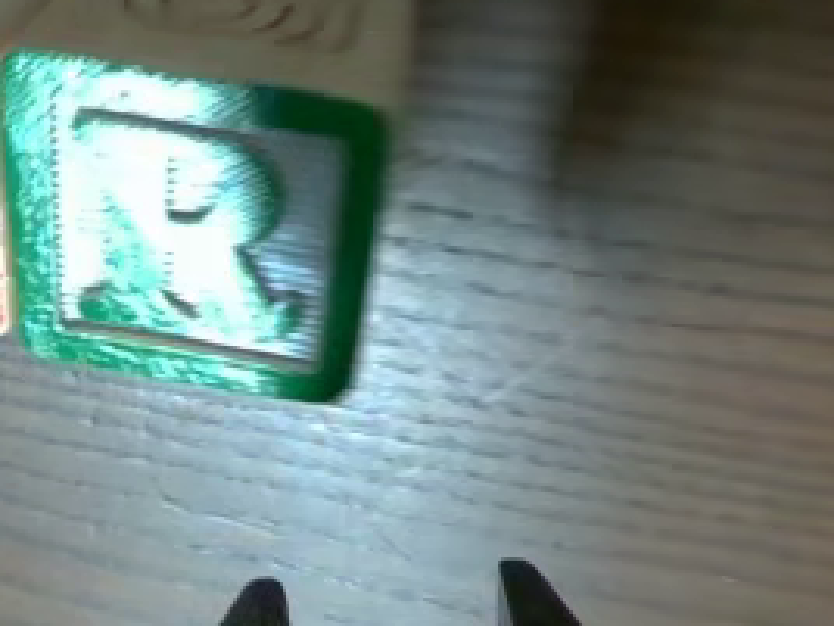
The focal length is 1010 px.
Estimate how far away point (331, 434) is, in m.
0.132
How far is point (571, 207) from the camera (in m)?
0.110
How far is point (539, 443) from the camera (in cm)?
12.9
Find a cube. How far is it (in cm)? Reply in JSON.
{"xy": [203, 76], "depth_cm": 7.3}
